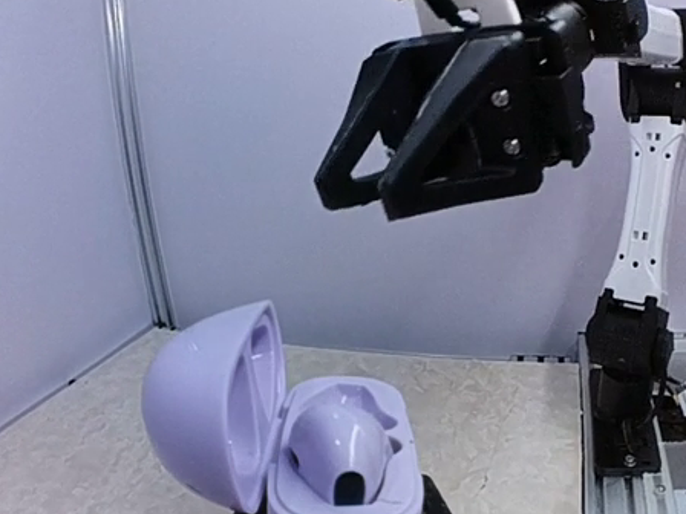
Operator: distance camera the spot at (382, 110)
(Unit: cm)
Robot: Roughly 22.1 centimeters
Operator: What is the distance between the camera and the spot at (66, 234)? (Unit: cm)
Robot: Roughly 78.0 centimeters
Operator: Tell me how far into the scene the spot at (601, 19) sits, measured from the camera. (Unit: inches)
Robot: Roughly 10.5 inches
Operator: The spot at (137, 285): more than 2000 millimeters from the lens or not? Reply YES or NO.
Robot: NO
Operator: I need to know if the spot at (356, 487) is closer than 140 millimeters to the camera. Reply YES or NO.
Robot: YES
